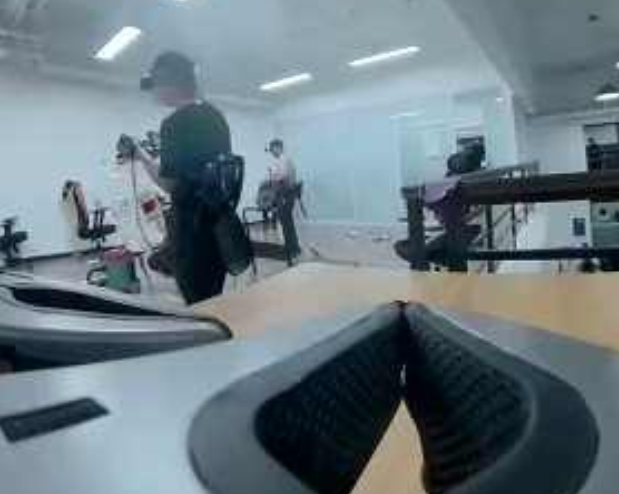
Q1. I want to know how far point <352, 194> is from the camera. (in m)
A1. 5.89 m.

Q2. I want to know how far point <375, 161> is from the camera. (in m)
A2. 5.59 m.

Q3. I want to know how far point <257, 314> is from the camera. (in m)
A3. 0.87 m.

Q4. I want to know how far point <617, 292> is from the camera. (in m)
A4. 0.57 m.

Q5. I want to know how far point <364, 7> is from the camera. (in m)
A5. 3.61 m.

